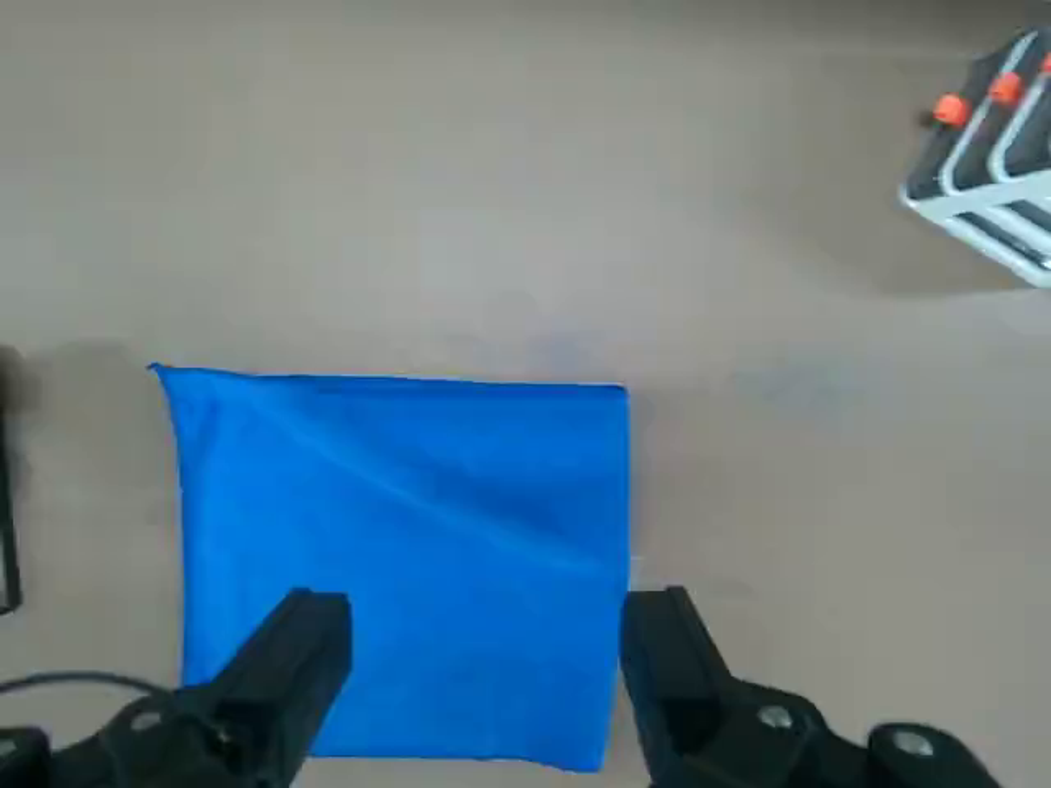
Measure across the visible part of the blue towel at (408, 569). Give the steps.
True size ~ 38.2 cm
Edges: (184, 560), (625, 579)
Size in pixels = sqrt((625 - 184)**2 + (579 - 560)**2) = 441 px
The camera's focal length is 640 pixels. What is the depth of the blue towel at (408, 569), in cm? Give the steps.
Depth = focal length * true size / size in pixels = 640 * 38.2 / 441 = 55.4 cm
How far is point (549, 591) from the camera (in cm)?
56.0
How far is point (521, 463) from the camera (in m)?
0.55
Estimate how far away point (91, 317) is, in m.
0.51
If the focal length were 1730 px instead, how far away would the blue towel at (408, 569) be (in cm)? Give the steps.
Depth = focal length * true size / size in pixels = 1730 * 38.2 / 441 = 149.9 cm
